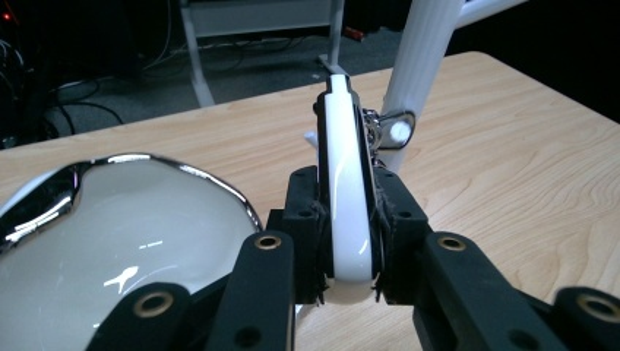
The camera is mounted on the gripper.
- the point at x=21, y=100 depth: 128.1 centimetres
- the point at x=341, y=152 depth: 9.3 centimetres
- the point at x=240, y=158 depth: 33.6 centimetres
